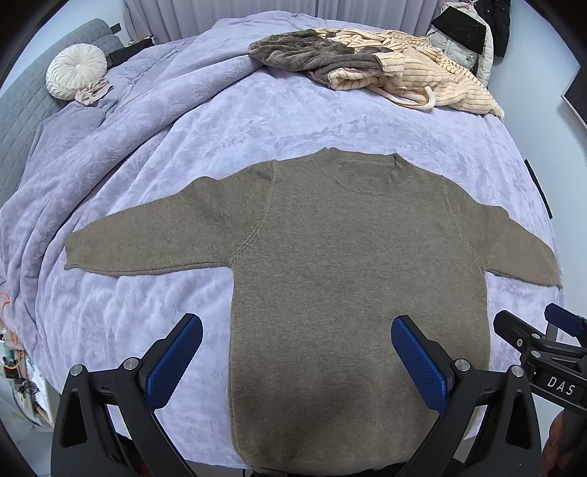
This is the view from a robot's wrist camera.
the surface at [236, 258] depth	311 mm
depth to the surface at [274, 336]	270 mm
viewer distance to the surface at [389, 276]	300 mm
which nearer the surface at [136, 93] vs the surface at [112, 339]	The surface at [112, 339]
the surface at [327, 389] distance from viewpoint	242 mm
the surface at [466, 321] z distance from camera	269 mm
